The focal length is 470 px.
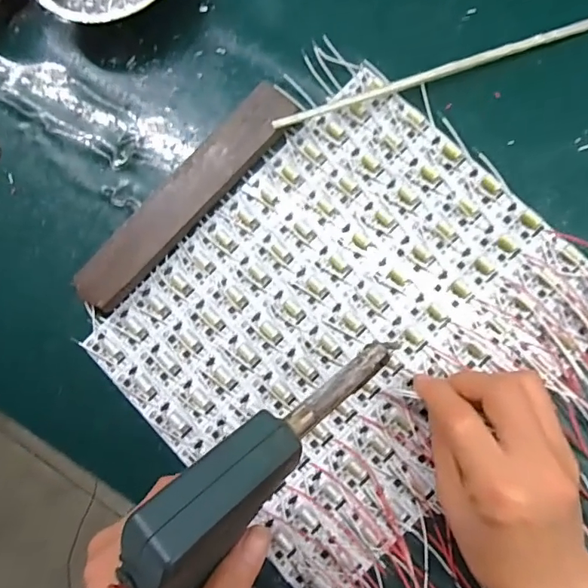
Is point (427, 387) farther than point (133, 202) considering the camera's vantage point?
No

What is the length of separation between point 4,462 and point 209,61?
1181 mm

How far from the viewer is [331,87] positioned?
348 mm

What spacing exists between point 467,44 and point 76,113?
296 millimetres

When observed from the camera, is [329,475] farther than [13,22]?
No

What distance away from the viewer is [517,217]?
338 millimetres

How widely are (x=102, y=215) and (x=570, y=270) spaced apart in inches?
13.09

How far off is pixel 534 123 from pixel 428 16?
0.359ft

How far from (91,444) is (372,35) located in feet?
1.191

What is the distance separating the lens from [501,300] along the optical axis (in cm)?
33.3

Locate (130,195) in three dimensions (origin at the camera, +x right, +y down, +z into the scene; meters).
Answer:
(-0.125, -0.075, 0.347)

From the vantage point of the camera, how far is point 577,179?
342mm

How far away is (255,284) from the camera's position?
0.335m

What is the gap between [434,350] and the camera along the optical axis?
1.081 feet

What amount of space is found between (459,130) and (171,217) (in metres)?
0.212

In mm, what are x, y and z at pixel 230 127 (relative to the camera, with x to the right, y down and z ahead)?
(-47, -121, 338)

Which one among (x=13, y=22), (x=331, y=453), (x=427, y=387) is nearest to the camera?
(x=427, y=387)

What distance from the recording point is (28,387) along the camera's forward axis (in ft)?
1.100

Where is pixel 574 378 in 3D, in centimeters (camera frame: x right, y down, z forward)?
(17.9, 5.4, 32.4)

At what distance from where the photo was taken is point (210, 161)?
331mm

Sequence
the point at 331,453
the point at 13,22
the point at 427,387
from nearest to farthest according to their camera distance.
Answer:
the point at 427,387, the point at 331,453, the point at 13,22

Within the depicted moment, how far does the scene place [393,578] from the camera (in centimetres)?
31.0

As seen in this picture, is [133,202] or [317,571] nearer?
[317,571]
